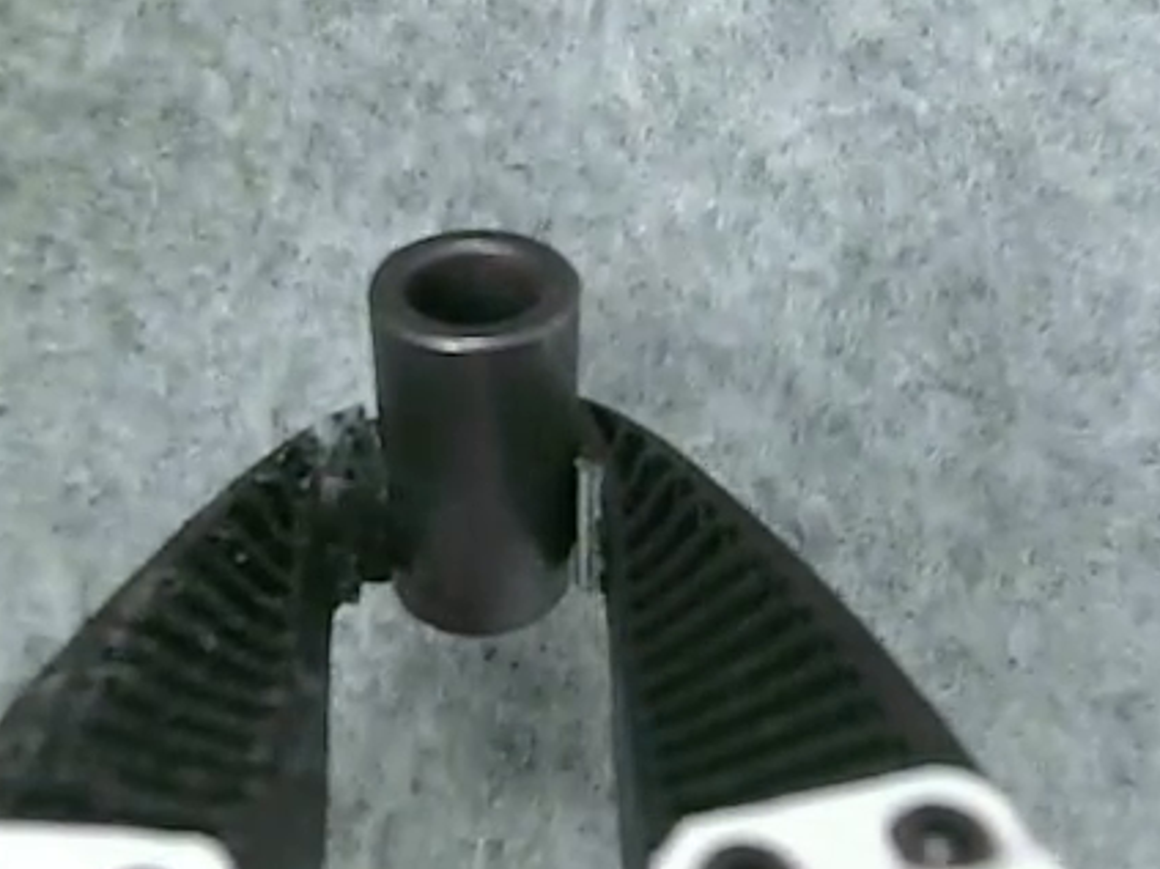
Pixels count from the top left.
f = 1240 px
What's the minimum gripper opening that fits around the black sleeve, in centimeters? 2.1
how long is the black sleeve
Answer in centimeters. 4.2
